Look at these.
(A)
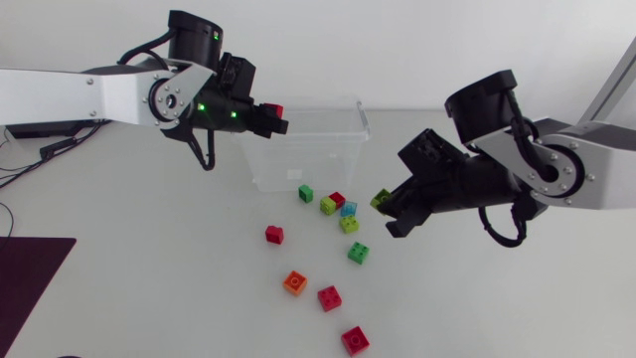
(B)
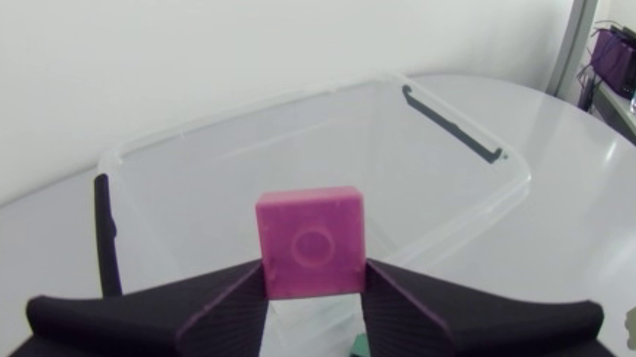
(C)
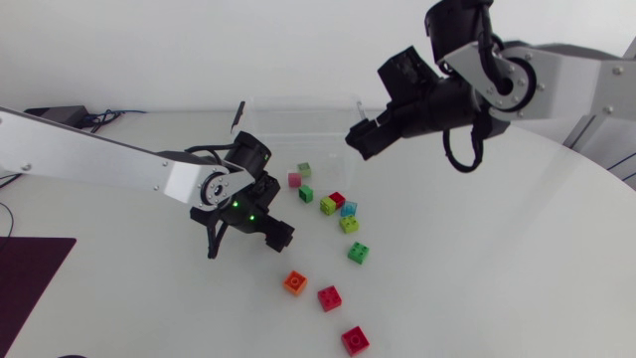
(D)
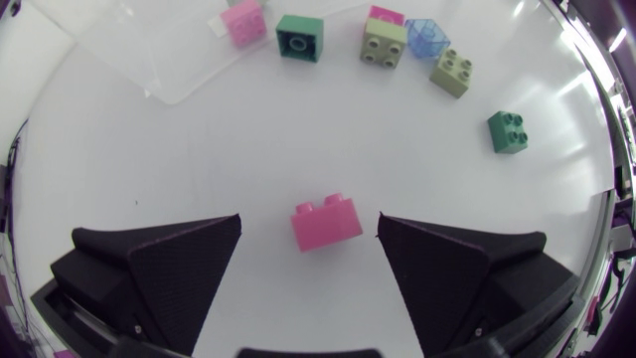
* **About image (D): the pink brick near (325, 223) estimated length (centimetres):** 3
